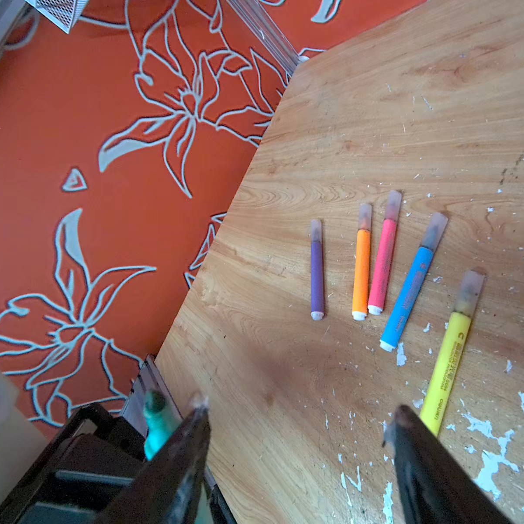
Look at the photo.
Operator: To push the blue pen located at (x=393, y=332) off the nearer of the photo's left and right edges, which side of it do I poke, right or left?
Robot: left
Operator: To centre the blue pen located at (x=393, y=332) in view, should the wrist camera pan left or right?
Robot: right
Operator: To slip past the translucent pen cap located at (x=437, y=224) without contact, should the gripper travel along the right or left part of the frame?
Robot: left
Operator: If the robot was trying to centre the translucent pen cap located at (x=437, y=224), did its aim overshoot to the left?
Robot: yes
